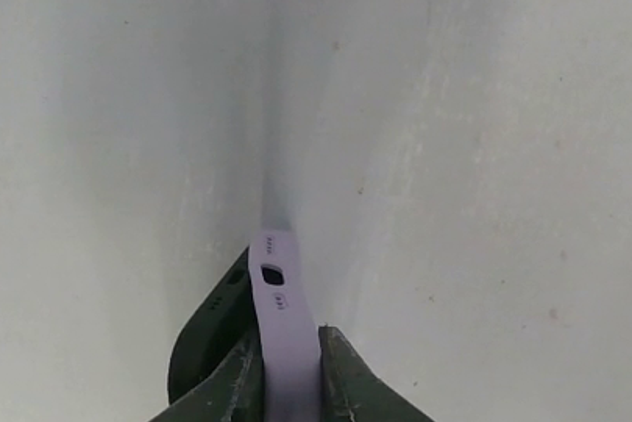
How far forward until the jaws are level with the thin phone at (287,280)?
0.6 in

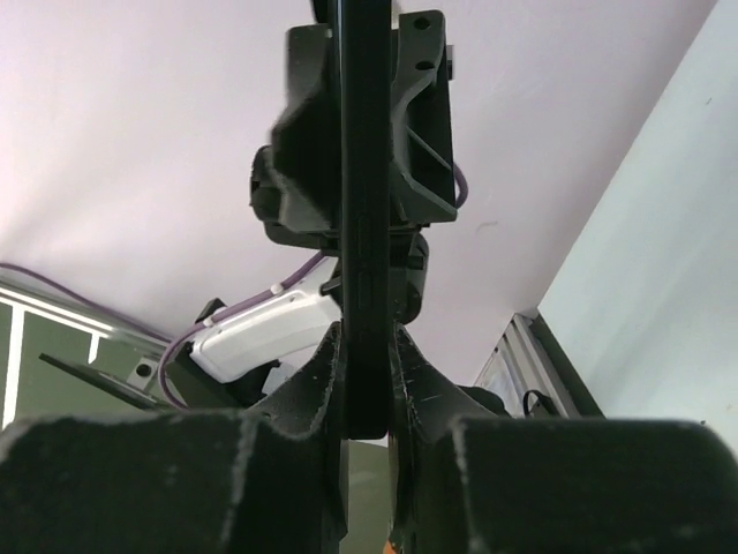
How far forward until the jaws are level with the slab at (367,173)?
0.3 in

